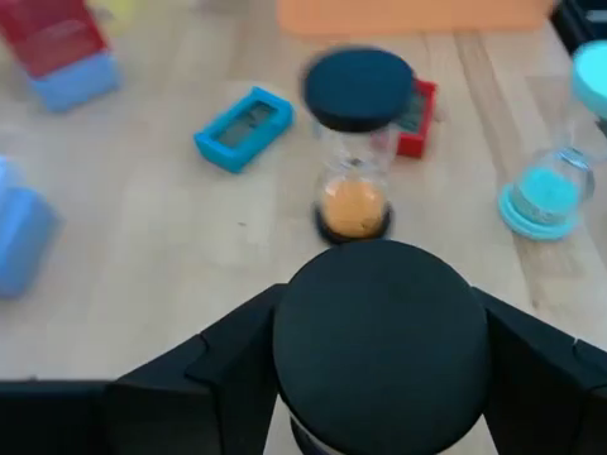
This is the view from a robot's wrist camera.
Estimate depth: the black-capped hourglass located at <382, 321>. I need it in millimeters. I'd estimate 84 mm.
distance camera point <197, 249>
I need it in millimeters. Roughly 240 mm.
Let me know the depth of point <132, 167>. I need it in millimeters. That's 280 mm.
